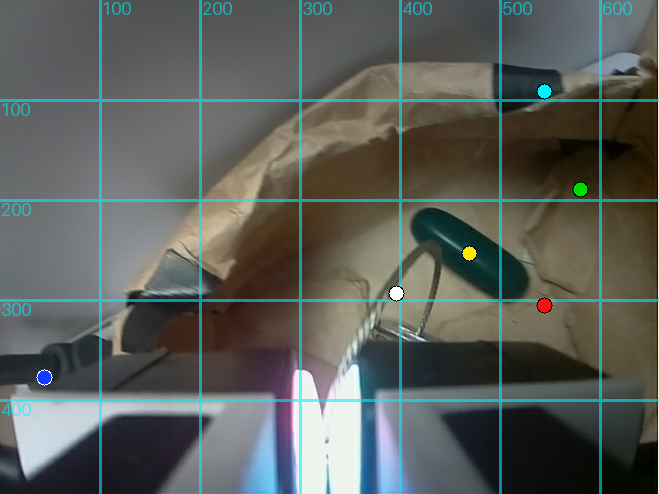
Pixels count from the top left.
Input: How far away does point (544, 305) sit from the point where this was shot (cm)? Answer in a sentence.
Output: It's roughly 18.2 cm from the lens.
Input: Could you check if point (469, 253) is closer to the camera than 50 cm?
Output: Yes
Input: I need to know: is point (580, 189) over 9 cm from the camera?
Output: Yes
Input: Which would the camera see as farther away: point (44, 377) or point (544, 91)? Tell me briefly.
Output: Point (44, 377).
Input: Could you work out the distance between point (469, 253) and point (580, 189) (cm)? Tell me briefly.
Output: Looks like 7.4 cm.
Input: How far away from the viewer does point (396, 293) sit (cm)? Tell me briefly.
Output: 20.6 cm from the camera.
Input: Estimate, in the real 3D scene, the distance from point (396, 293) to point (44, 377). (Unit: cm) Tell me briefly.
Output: Roughly 24.8 cm in a straight line.
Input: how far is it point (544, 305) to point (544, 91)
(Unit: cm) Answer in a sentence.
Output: That's roughly 12.4 cm.
